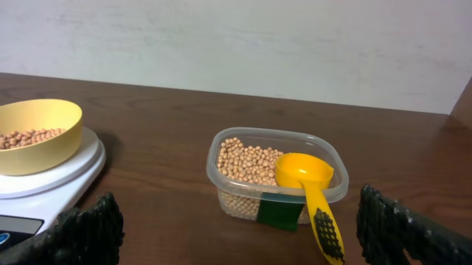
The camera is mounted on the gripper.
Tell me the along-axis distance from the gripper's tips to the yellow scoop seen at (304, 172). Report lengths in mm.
172 mm.
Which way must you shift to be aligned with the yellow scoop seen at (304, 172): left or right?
Right.
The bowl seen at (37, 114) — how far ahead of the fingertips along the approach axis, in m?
0.233 m.
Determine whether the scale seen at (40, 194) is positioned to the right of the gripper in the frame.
No.
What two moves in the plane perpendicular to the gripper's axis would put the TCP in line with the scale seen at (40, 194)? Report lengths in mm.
Left: 222 mm, then down: 107 mm.
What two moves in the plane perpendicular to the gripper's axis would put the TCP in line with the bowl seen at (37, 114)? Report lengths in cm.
Left: 27.3 cm, then down: 4.3 cm.
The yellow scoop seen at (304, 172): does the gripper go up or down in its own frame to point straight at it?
Down.
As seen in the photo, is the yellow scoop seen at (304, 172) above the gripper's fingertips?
Yes.
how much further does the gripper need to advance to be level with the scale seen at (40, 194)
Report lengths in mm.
143 mm.
